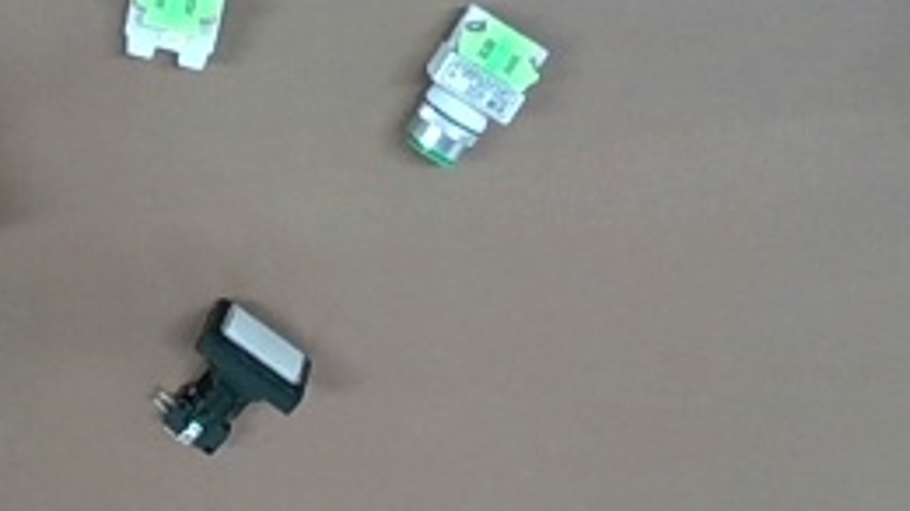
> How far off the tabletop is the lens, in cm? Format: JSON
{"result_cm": 57.0}
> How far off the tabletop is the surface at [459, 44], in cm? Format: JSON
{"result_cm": 2.5}
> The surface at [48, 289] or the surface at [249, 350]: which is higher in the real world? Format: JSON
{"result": "surface at [249, 350]"}
